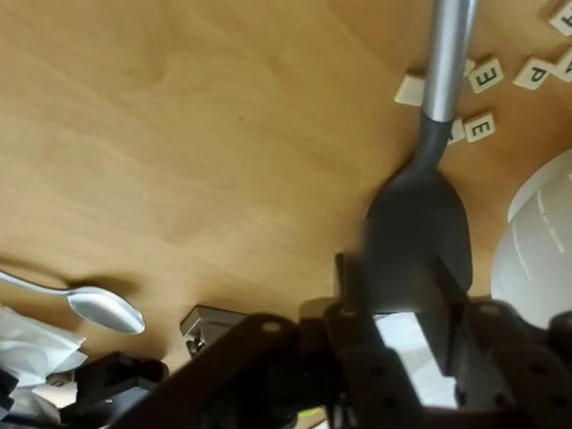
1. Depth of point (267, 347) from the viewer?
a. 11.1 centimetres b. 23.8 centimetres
a
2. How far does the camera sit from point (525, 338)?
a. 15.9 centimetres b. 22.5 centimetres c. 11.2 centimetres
c
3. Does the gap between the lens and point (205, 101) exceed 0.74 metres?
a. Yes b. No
b
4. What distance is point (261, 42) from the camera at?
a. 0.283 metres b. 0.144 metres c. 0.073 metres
a
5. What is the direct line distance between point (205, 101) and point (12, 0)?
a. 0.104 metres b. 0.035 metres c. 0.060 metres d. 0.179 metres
a
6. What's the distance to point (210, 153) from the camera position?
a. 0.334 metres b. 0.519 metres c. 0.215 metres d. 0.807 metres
a
